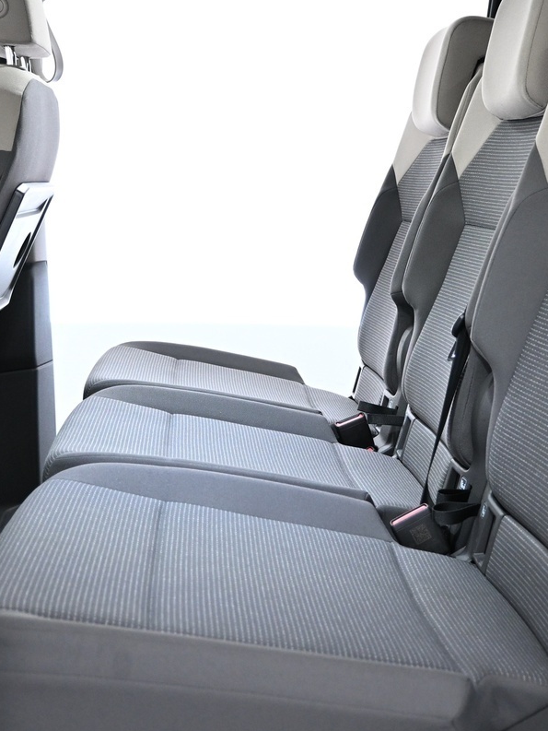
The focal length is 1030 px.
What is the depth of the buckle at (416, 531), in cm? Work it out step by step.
Opposite edges: (420, 504), (447, 554)
Physical span ≈ 6.5 cm
Apparent span = √((447 − 420)² + (554 − 504)²) = 57 px
Depth = focal length × physical span / apparent span = 1030 × 6.5 / 57 = 117.5 cm
